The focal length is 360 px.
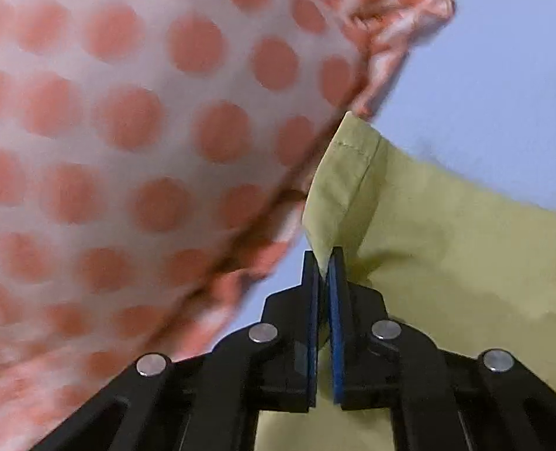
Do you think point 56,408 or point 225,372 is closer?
point 225,372

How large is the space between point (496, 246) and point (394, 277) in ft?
0.135

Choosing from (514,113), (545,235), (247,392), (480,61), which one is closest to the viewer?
(247,392)

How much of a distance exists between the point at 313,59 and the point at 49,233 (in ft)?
0.497

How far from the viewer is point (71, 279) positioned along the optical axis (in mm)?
148

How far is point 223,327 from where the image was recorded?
18.5cm

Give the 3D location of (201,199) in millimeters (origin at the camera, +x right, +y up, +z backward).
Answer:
(-34, 11, -160)

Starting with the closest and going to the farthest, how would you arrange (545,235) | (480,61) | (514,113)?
(545,235), (514,113), (480,61)

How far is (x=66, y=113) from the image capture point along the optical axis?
127mm

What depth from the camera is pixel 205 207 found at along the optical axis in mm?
163

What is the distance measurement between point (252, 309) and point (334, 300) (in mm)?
90

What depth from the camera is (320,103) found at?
0.570 feet

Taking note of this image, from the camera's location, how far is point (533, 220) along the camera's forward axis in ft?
0.346

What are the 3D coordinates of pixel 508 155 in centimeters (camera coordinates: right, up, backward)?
(9.4, 2.6, -12.4)

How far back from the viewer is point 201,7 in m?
0.136

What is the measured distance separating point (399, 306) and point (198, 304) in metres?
0.107

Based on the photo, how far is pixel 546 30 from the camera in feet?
0.425

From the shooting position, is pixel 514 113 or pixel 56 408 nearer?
pixel 514 113

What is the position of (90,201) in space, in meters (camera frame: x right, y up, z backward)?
(-0.080, 0.008, -0.139)

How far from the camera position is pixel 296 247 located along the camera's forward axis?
180 mm

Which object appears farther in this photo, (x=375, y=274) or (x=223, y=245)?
(x=223, y=245)

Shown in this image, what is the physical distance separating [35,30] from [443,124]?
19.7cm

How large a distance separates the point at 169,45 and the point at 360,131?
0.088m
